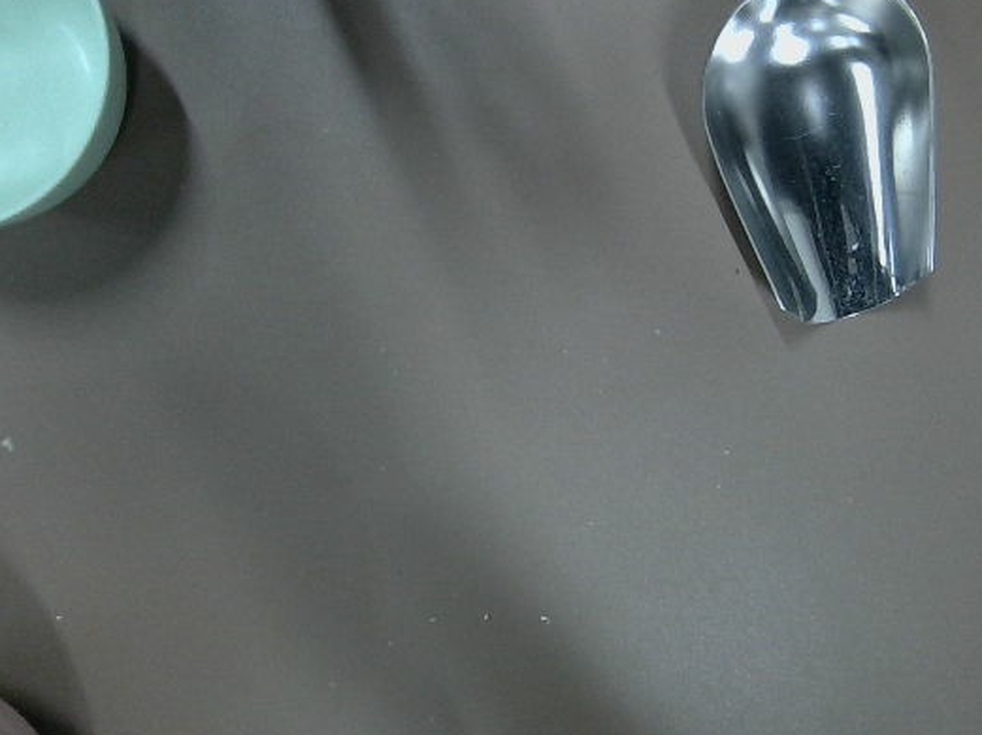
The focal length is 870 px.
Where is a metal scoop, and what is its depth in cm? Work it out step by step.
Location: (818, 83)
Opposite edges: (705, 112), (932, 108)
Apparent size = √((932 - 705)² + (112 - 108)²) = 227 px
Physical size ≈ 9.4 cm
Distance = focal length × physical size / apparent size = 870 × 9.4 / 227 = 36.0 cm
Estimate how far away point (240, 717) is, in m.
0.40
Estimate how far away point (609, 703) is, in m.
0.40
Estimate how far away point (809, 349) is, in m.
0.40
